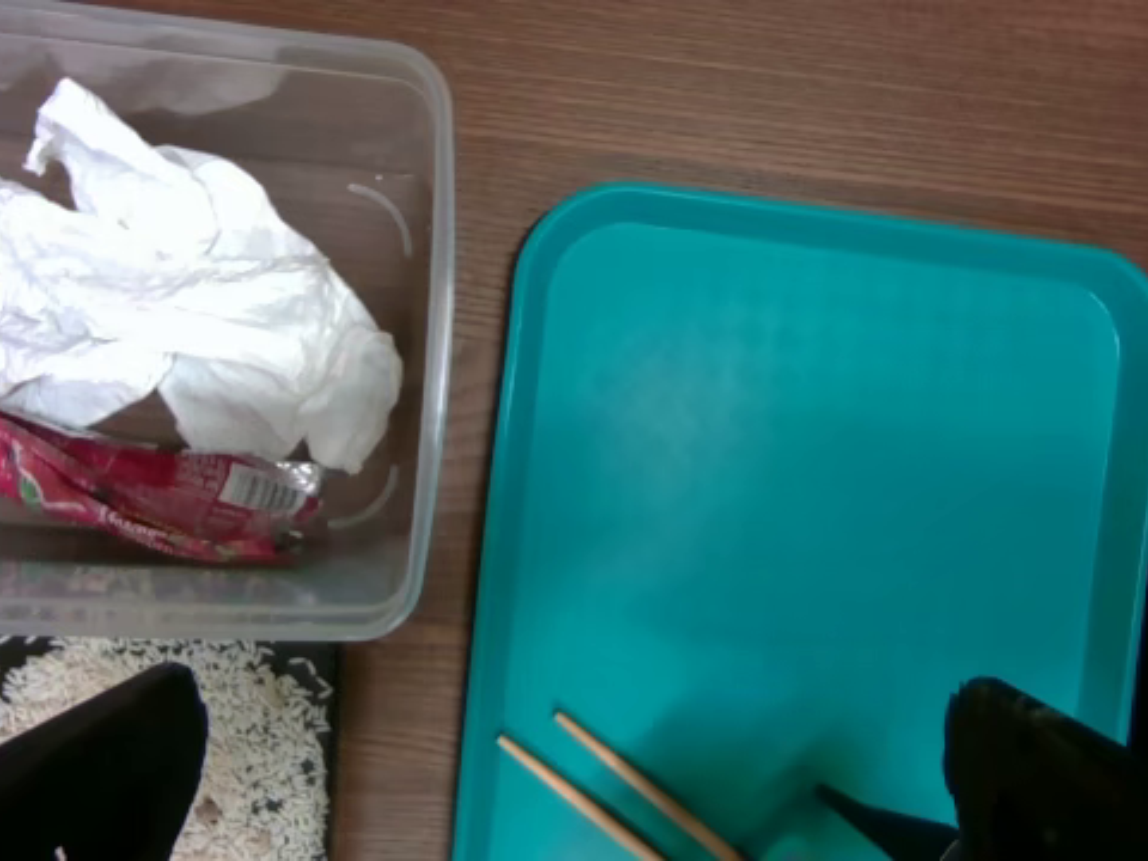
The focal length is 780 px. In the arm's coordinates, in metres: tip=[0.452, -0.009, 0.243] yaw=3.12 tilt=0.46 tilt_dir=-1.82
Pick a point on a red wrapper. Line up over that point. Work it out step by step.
Red wrapper: at (206, 505)
Where the gripper would land: (511, 506)
Error right in the image ≈ -0.121 m
Error up in the image ≈ 0.001 m
Image right, in the arm's axes = (cos(yaw), sin(yaw)) = (cos(3.12), sin(3.12)) = (-1.000, 0.022)
Image up, in the arm's axes = (-sin(yaw), cos(yaw)) = (-0.022, -1.000)
Move = error right × image right + error up × image up = -0.121 × (-1.000, 0.022) + 0.001 × (-0.022, -1.000) = (0.121, -0.004) m
New position = tip + move = (0.452, -0.009) + (0.121, -0.004) = (0.573, -0.013) m
Length of the move = √(0.121² + (-0.004)²) = 0.121 m
Lined up already (within 0.02 m)? 0.121 ≥ 0.02, so no
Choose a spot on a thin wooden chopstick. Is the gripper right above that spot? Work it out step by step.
Thin wooden chopstick: at (685, 821)
Where the gripper would land: (511, 506)
Error right in the image ≈ 0.080 m
Error up in the image ≈ -0.142 m
Image right, in the arm's axes = (cos(yaw), sin(yaw)) = (cos(3.12), sin(3.12)) = (-1.000, 0.022)
Image up, in the arm's axes = (-sin(yaw), cos(yaw)) = (-0.022, -1.000)
Move = error right × image right + error up × image up = 0.080 × (-1.000, 0.022) + (-0.142) × (-0.022, -1.000) = (-0.077, 0.144) m
New position = tip + move = (0.452, -0.009) + (-0.077, 0.144) = (0.375, 0.135) m
Length of the move = √((-0.077)² + 0.144²) = 0.163 m
Lined up (within 0.02 m)? 0.163 ≥ 0.02, so no
